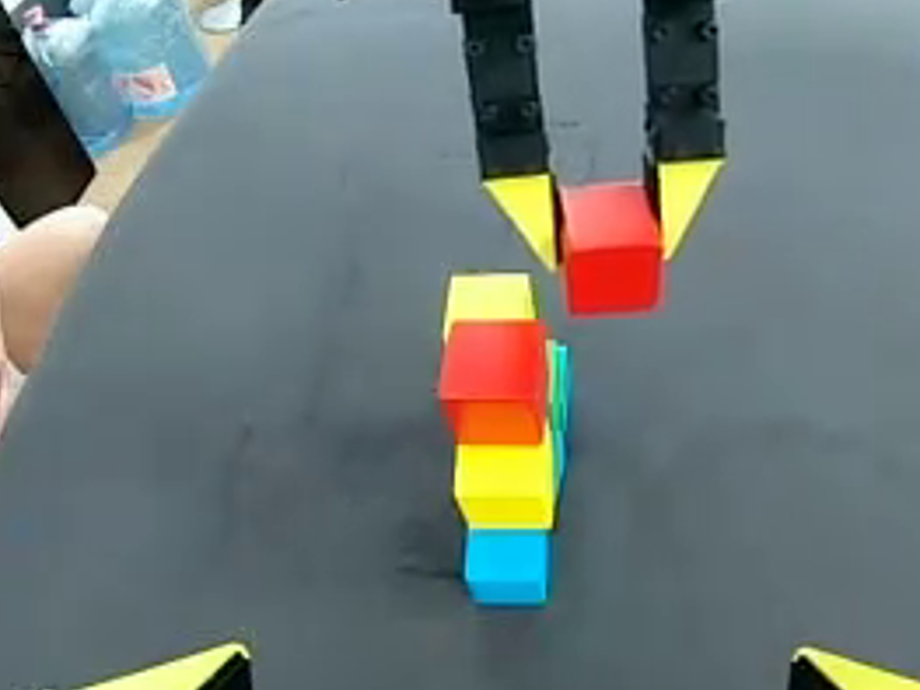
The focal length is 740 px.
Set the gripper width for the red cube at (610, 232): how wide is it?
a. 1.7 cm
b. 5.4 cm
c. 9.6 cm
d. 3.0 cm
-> d. 3.0 cm
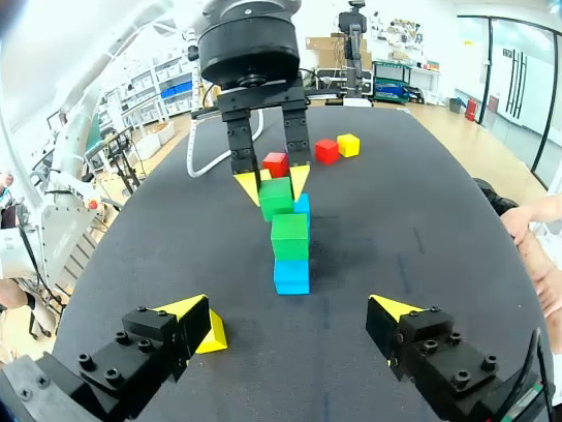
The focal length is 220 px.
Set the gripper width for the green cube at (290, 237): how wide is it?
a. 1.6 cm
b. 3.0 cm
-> b. 3.0 cm
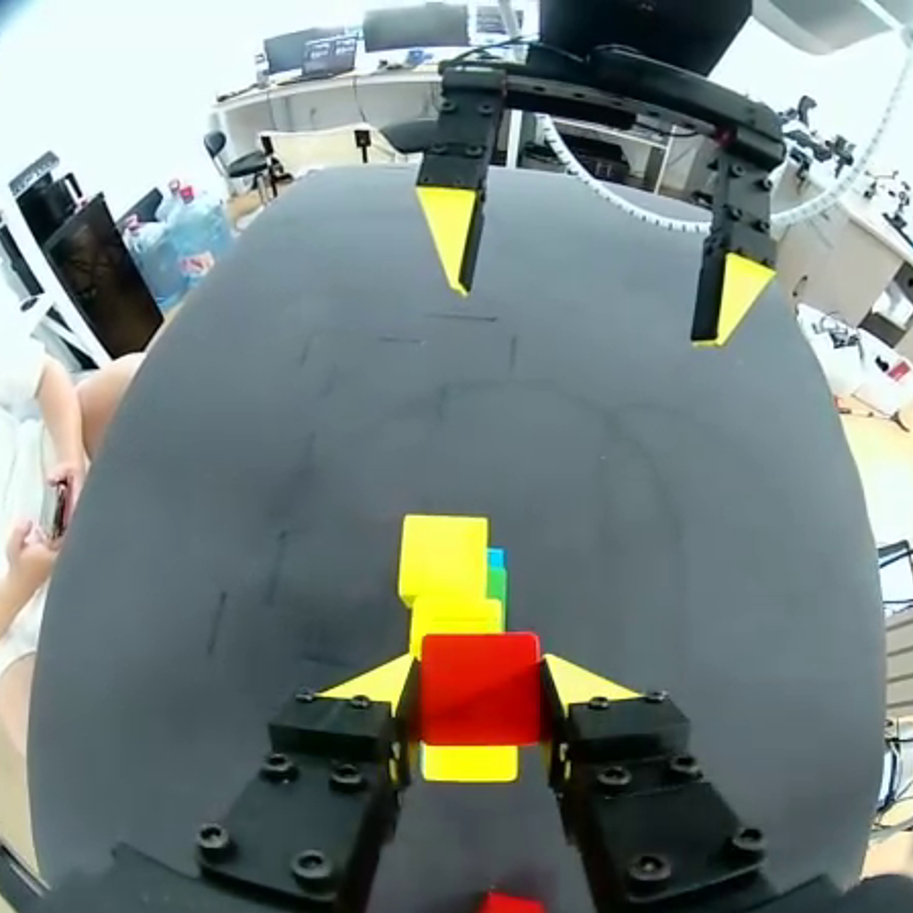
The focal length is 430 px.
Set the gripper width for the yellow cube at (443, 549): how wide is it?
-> 3.0 cm
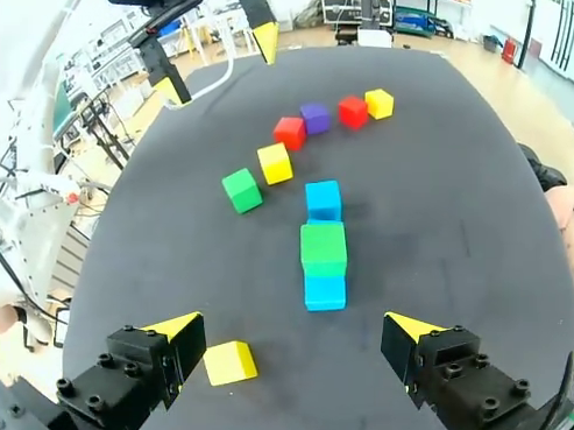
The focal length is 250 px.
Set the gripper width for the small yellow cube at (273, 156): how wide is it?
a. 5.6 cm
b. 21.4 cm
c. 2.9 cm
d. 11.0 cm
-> c. 2.9 cm
